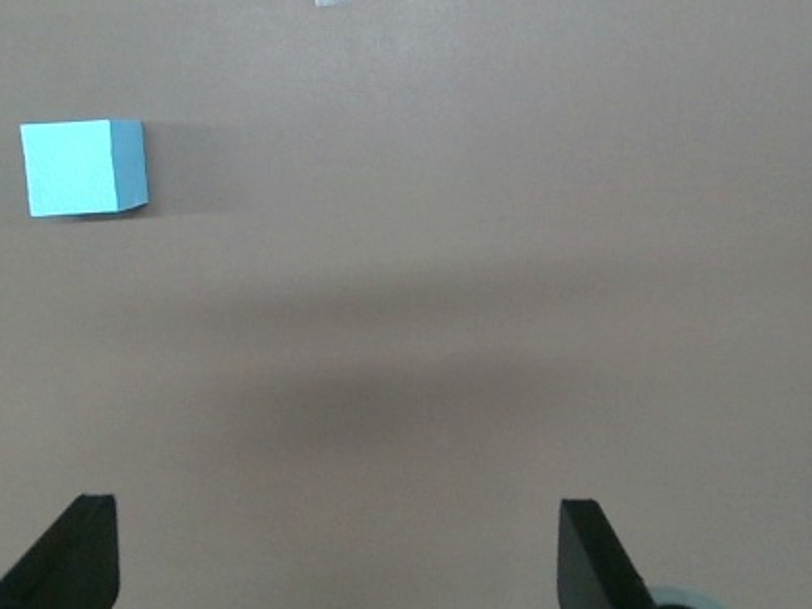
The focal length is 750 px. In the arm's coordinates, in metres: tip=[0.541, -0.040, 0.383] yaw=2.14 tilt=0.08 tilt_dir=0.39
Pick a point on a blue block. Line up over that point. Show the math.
Blue block: pixel (87, 163)
Where the gripper would land: (382, 225)
Error right in the image ≈ -0.188 m
Error up in the image ≈ 0.055 m
Image right, in the arm's axes = (cos(yaw), sin(yaw)) = (cos(2.14), sin(2.14)) = (-0.539, 0.842)
Image up, in the arm's axes = (-sin(yaw), cos(yaw)) = (-0.842, -0.539)
Move = error right × image right + error up × image up = -0.188 × (-0.539, 0.842) + 0.055 × (-0.842, -0.539) = (0.055, -0.188) m
New position = tip + move = (0.541, -0.040) + (0.055, -0.188) = (0.596, -0.228) m
Distance to move = √(0.055² + (-0.188)²) = 0.196 m
Lined up already (within 0.02 m)? 0.196 ≥ 0.02, so no
